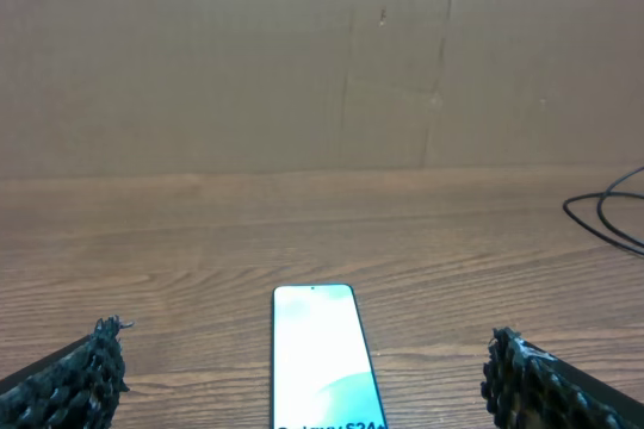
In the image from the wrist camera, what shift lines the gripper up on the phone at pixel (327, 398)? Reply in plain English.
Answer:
1.2 cm to the right and 15.6 cm down, roughly.
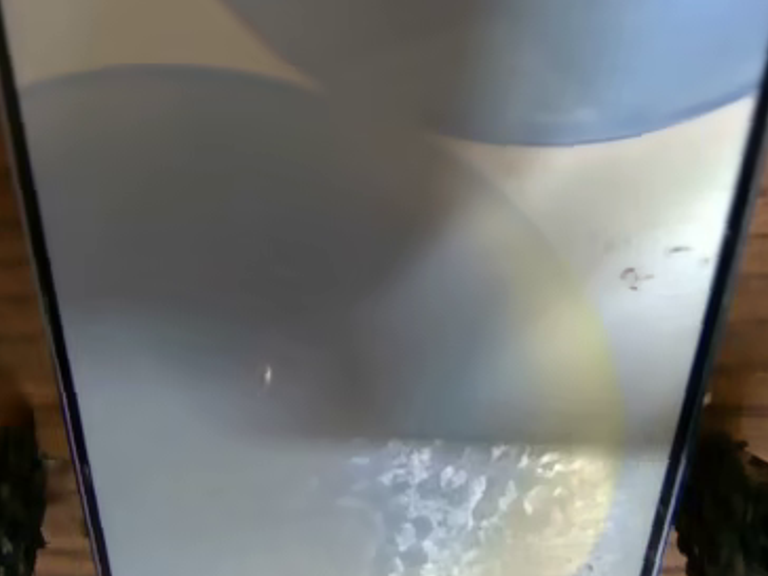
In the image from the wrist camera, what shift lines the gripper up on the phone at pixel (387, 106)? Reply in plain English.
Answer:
0.2 cm to the right and 5.3 cm up, roughly.
